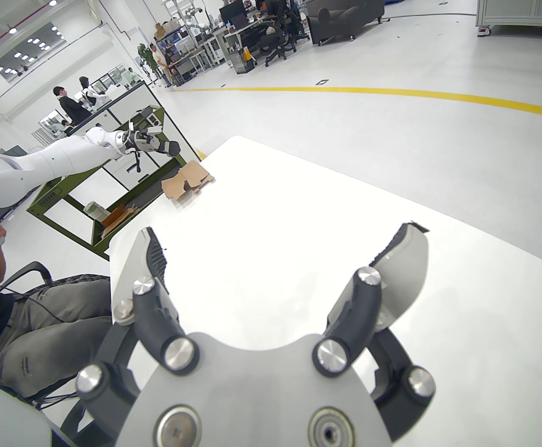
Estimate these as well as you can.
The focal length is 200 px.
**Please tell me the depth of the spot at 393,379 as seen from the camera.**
0.07 m

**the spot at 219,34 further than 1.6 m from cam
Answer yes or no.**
Yes

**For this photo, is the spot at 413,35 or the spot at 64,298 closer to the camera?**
The spot at 64,298

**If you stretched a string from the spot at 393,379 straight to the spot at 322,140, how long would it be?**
1.60 m

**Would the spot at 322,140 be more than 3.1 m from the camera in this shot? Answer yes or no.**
No

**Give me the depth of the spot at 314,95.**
1.97 m

